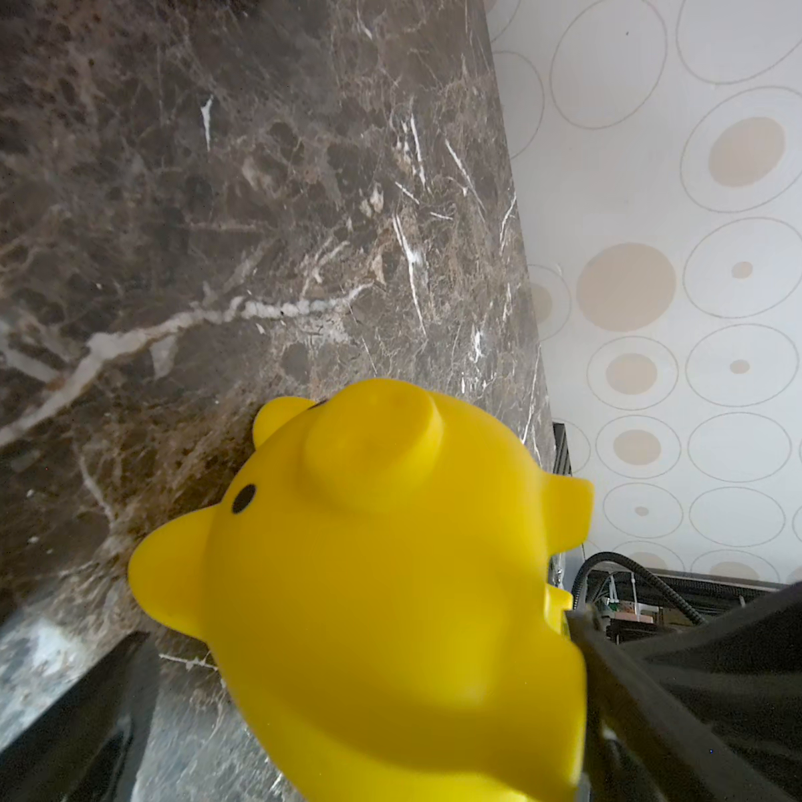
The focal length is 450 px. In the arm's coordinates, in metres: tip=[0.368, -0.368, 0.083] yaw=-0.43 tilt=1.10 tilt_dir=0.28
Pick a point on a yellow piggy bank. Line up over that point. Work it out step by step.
Yellow piggy bank: pixel (371, 605)
Where the gripper would land: (363, 655)
Offset right in the picture ≈ -0.011 m
Offset up in the picture ≈ 0.014 m
Picture right, in the arm's axes = (cos(yaw), sin(yaw)) = (cos(-0.43), sin(-0.43)) = (0.909, -0.417)
Picture up, in the arm's axes = (-sin(yaw), cos(yaw)) = (0.417, 0.909)
Move = offset right × picture right + offset up × picture up = -0.011 × (0.909, -0.417) + 0.014 × (0.417, 0.909) = (-0.004, 0.017) m
Goal = tip + move = (0.368, -0.368) + (-0.004, 0.017) = (0.364, -0.351) m
Distance to move = √((-0.004)² + 0.017²) = 0.017 m
Already lined up (within 0.02 m)? 0.017 < 0.02, so yes
